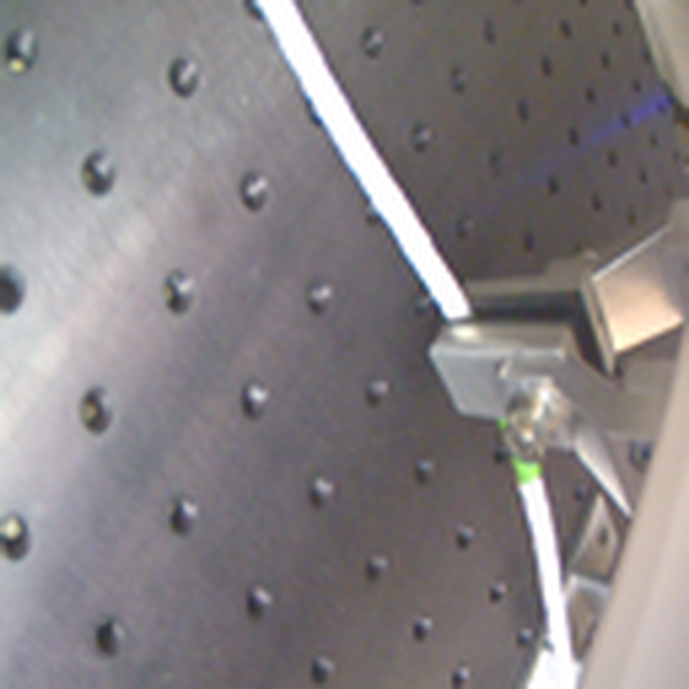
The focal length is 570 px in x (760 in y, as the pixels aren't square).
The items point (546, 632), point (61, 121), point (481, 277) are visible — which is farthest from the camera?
point (546, 632)

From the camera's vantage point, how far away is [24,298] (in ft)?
0.303

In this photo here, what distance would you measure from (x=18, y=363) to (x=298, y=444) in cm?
6.2

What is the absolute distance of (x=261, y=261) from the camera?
0.122 metres

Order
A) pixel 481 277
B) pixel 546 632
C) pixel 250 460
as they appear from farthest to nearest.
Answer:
pixel 546 632, pixel 481 277, pixel 250 460

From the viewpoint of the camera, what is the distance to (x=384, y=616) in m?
0.142

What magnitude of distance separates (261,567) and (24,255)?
2.74 inches

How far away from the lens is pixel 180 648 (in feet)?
0.357

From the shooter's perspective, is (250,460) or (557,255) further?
(557,255)

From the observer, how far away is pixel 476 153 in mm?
165

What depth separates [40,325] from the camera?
9.4cm

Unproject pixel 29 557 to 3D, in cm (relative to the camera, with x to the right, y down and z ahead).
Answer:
(-5.7, 3.0, 9.2)

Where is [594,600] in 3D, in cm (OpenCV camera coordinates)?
(10.7, 8.1, 21.2)

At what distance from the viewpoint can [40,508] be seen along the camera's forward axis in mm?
93

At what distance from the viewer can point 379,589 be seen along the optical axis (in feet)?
0.463

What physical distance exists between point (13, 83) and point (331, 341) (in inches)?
3.17

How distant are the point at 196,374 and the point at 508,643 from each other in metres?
0.128

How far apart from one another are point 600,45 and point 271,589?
215 millimetres

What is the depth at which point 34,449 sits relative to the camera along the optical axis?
0.093 m

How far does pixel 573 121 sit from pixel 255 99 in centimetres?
13.9

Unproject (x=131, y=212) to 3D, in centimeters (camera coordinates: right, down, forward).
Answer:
(-4.0, -1.9, 10.4)

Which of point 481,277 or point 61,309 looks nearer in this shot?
point 61,309
